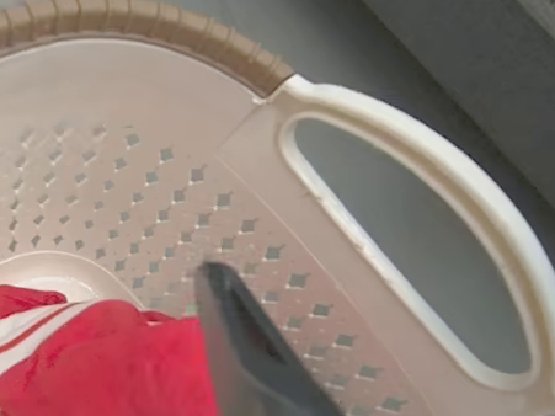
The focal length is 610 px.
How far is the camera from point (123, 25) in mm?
170

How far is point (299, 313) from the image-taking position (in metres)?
0.211

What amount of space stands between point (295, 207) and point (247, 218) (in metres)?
0.020

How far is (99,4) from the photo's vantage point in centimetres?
16.2

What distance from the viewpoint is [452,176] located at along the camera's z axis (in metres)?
0.162

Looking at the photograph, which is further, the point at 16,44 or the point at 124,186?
the point at 124,186

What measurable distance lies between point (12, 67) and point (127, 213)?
0.271ft

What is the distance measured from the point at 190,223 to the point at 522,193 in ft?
0.886

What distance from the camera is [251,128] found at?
7.37 inches

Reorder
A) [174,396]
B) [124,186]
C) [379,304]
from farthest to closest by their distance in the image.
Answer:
1. [124,186]
2. [379,304]
3. [174,396]

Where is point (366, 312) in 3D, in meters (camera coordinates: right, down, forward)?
(0.026, 0.032, 0.196)

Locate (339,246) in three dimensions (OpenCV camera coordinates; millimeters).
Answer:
(18, 12, 191)

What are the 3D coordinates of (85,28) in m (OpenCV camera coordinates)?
(-0.054, -0.052, 0.168)

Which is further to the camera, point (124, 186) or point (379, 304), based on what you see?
point (124, 186)

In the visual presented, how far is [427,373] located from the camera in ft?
0.628

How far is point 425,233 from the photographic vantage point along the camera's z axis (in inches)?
15.82

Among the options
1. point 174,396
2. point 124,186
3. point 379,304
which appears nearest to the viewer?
point 174,396

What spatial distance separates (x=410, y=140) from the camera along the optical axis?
0.163 m

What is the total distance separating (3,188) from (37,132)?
0.106ft

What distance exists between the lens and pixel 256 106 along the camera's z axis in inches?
7.19

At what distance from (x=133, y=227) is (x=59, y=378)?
0.286 ft

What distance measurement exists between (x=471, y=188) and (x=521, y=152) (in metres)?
0.223
